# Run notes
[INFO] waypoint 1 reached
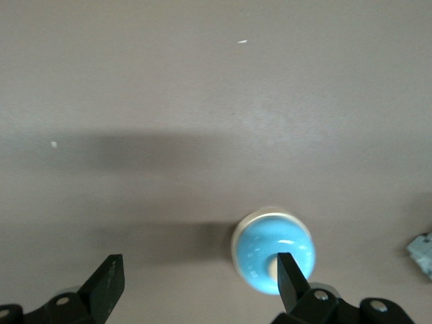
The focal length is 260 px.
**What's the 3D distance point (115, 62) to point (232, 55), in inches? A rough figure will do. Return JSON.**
{"answer_in": 4}

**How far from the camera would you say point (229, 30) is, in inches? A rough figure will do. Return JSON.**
{"answer_in": 8}

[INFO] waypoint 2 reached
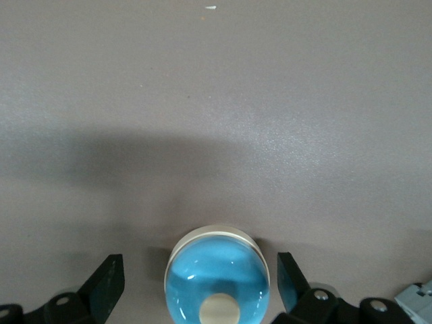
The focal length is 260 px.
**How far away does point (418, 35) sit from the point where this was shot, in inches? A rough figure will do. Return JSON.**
{"answer_in": 6}

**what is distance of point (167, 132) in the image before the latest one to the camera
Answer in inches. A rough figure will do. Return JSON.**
{"answer_in": 8}

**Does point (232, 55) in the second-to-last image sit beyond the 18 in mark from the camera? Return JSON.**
{"answer": false}

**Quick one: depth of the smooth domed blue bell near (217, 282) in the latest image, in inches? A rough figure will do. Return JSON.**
{"answer_in": 5}

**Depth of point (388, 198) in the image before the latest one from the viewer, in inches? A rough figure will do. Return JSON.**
{"answer_in": 9}

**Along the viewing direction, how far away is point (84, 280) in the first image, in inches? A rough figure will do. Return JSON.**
{"answer_in": 8}

